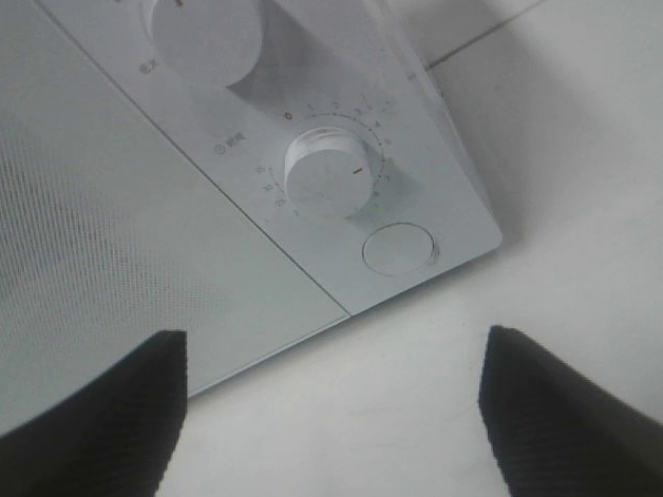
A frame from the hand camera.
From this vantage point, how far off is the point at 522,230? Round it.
approx. 29 cm

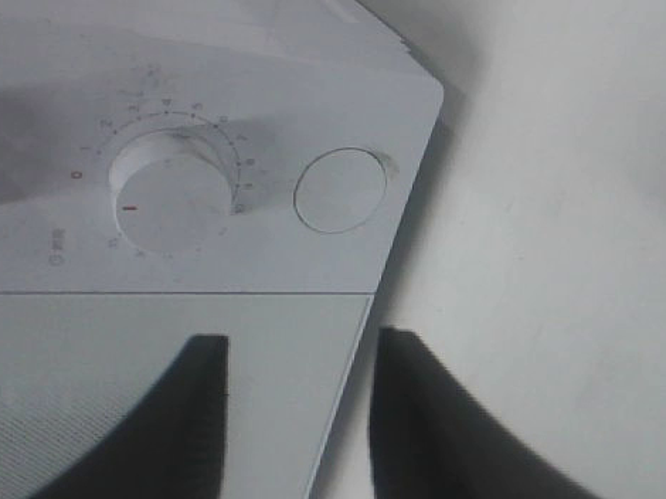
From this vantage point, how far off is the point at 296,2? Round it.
approx. 29 cm

